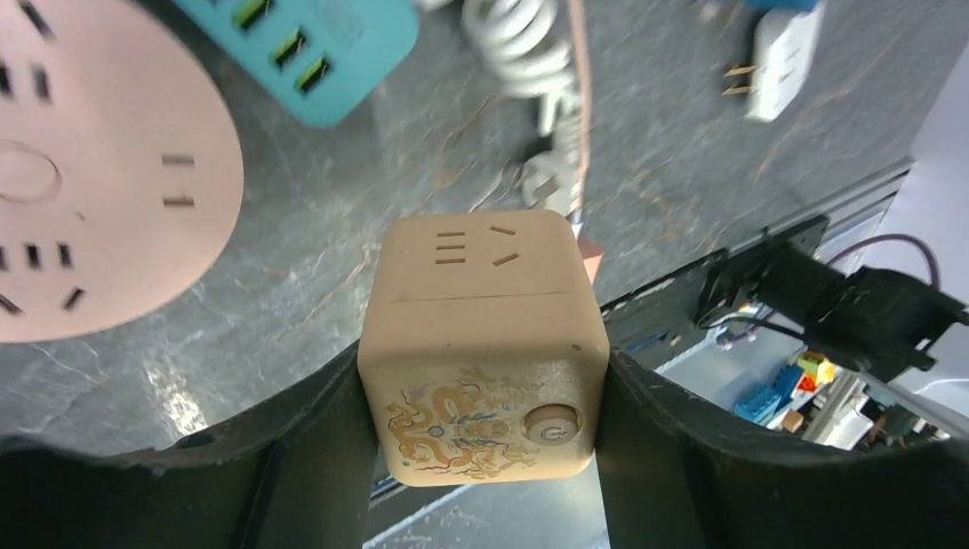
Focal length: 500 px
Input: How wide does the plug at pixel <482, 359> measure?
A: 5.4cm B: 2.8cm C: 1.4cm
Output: A: 5.4cm
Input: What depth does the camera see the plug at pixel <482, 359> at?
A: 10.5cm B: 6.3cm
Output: A: 10.5cm
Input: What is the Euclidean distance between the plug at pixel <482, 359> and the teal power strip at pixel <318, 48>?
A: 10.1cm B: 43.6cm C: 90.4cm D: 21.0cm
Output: A: 10.1cm
